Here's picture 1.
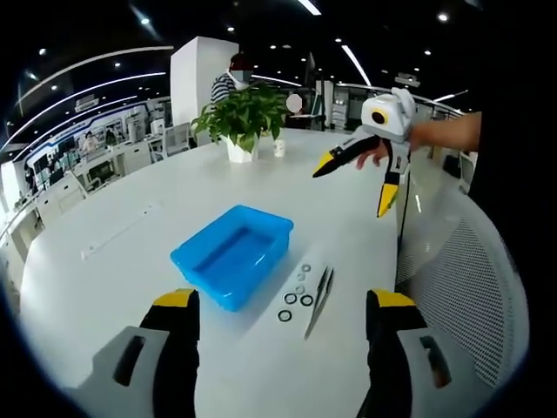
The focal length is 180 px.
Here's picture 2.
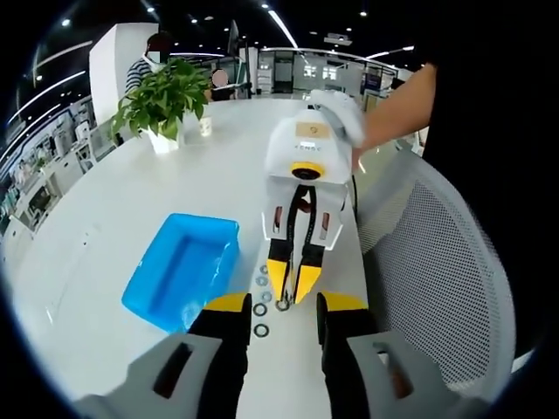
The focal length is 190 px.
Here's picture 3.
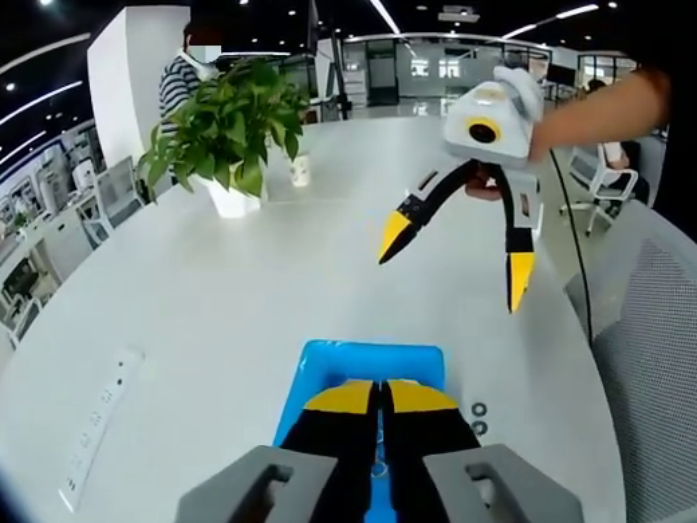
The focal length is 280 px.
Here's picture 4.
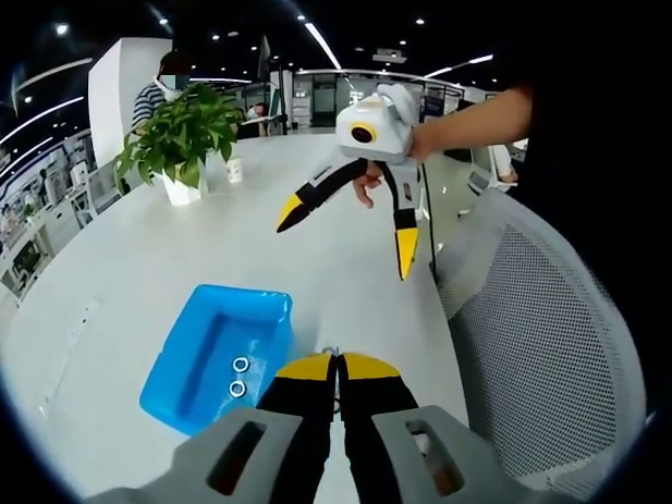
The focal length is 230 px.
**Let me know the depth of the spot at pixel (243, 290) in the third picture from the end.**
The depth is 22.6 cm.

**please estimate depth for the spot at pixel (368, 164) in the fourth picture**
Close to 26.1 cm.

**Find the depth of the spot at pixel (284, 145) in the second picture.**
About 12.6 cm from the camera.

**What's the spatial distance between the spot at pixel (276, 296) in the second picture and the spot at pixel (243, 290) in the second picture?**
approx 6.8 cm

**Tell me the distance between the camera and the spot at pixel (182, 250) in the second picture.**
It's about 26.4 cm away.

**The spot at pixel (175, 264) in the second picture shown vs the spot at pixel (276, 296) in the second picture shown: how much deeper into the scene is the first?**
Roughly 6.4 cm.

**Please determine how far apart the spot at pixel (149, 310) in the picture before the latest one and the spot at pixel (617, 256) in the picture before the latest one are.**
approx 69.5 cm

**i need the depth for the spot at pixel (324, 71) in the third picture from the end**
It's roughly 439.2 cm from the lens.

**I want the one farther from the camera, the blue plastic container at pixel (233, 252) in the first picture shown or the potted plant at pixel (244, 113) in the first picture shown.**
The potted plant, by depth.

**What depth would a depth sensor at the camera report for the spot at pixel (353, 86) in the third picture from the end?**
It's roughly 446.7 cm from the lens.

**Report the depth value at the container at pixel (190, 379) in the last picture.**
Somewhere near 18.4 cm.

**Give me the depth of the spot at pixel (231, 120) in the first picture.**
Approximately 61.1 cm.

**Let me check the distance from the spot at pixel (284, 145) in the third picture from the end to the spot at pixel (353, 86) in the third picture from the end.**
It comes to 616.2 cm.

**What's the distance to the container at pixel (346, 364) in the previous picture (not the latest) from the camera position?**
Close to 25.6 cm.

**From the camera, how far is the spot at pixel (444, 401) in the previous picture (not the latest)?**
Depth: 8.5 cm.

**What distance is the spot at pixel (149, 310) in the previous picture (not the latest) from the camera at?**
Somewhere near 38.7 cm.

